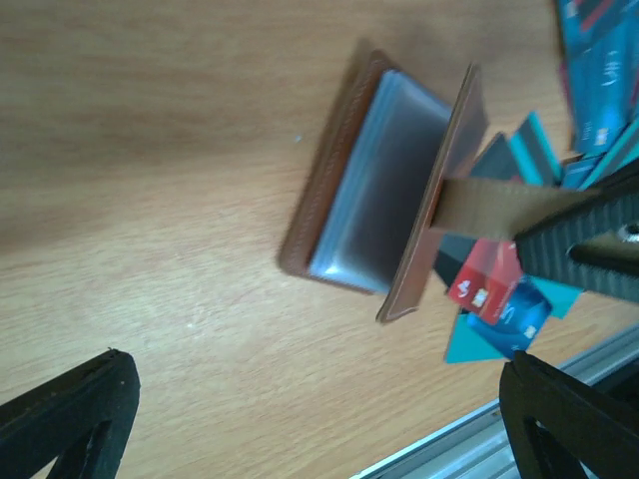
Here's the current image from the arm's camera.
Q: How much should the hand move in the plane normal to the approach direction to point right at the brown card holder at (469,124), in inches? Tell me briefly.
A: The gripper should go 2.4 in right and 1.7 in up.
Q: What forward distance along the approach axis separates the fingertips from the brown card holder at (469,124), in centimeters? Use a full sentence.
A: To be level with the brown card holder at (469,124), the gripper must still advance 9.2 cm.
